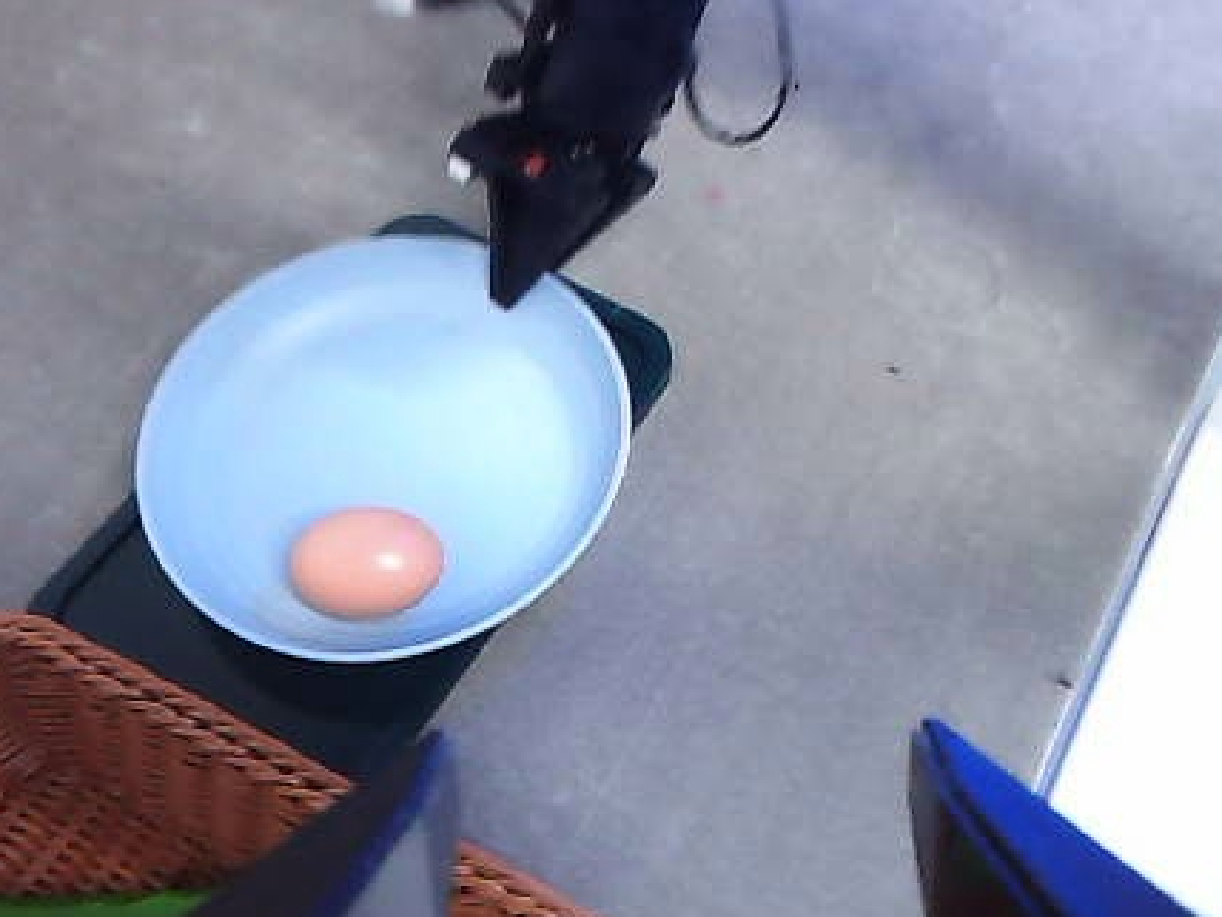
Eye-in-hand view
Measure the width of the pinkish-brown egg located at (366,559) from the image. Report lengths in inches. 2.3 in
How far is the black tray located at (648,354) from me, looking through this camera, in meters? 0.606 m
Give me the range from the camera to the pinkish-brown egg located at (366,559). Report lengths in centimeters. 50.3 cm
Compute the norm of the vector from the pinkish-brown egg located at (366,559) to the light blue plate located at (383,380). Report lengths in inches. 4.6 in
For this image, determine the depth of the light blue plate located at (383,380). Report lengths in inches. 23.3 in
